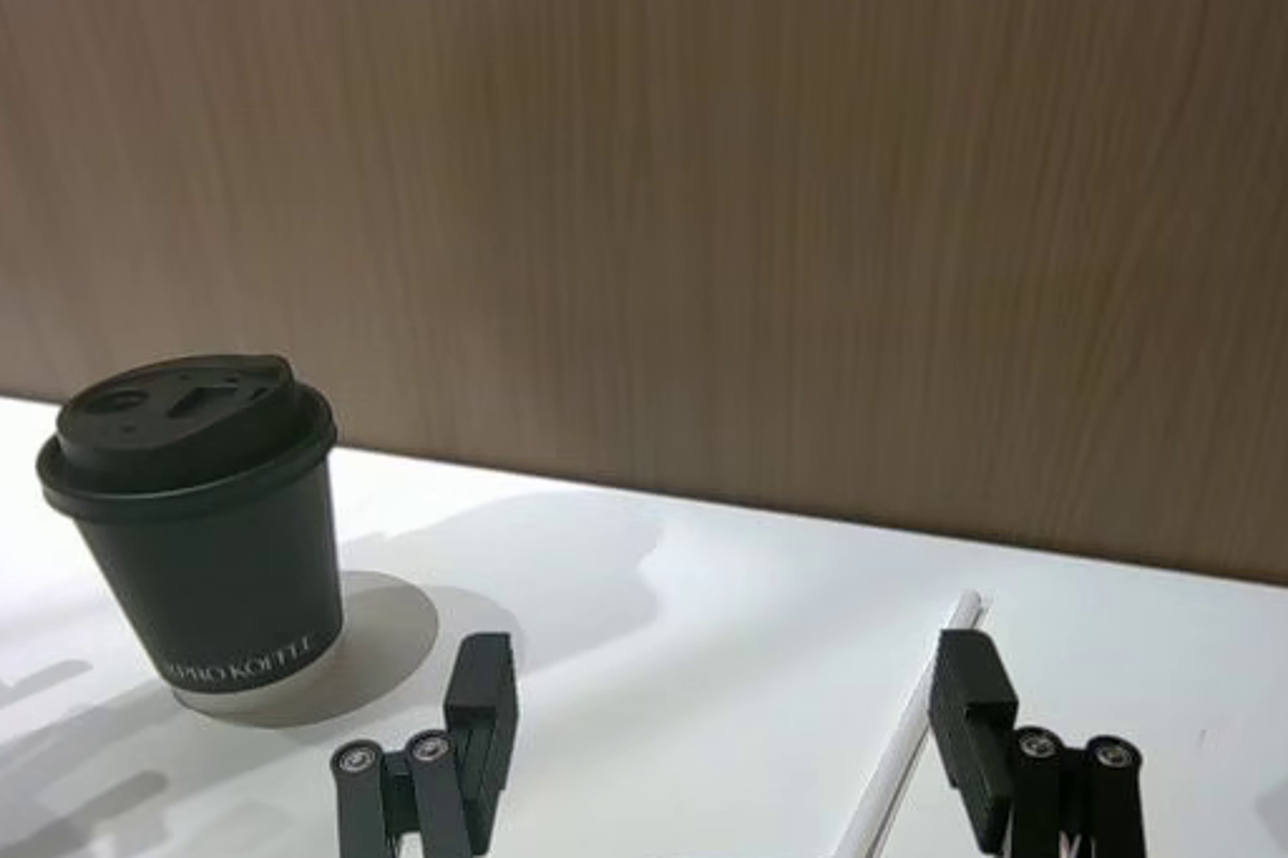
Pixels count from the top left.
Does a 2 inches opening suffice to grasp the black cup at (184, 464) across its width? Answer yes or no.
No.

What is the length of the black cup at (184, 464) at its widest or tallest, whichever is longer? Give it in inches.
Around 4.6 inches, longest side.

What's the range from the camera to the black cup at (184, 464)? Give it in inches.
Roughly 11.5 inches from the viewpoint.

